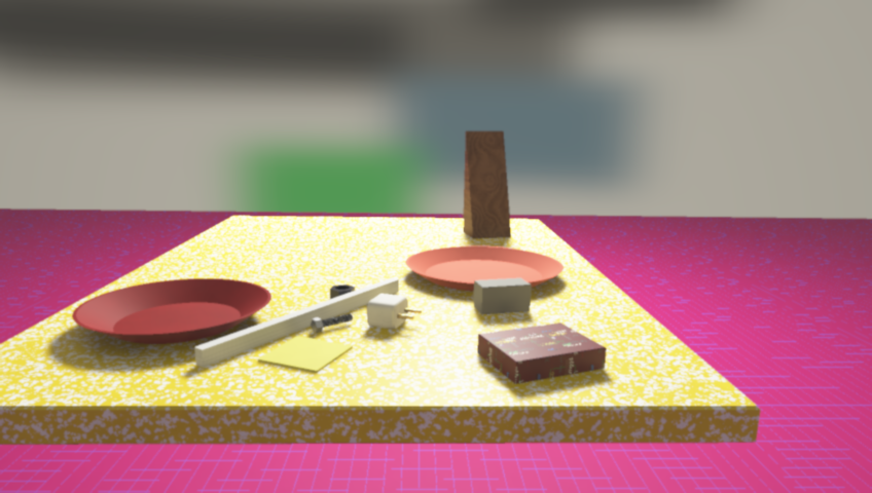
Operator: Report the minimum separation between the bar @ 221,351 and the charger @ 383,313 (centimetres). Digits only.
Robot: 3.9
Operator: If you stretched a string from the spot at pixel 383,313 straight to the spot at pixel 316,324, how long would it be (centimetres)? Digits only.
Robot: 6.4
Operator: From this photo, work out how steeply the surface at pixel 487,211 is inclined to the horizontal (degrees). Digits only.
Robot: 71
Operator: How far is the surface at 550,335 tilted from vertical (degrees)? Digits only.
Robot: 90
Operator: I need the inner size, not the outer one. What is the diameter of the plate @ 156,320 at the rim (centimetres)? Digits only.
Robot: 17.1
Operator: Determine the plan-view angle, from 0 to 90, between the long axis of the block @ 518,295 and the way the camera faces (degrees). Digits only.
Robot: 75
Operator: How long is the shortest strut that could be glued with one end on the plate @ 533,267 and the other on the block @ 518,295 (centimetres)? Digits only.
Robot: 2.1
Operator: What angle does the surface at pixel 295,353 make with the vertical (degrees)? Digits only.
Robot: 90
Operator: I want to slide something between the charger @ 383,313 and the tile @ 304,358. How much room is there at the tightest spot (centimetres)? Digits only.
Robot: 5.2
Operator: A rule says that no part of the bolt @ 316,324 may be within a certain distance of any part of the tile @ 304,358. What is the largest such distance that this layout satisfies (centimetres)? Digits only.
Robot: 1.8
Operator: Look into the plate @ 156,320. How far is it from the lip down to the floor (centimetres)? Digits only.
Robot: 1.9
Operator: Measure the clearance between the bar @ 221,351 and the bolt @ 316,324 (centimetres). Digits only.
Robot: 0.8
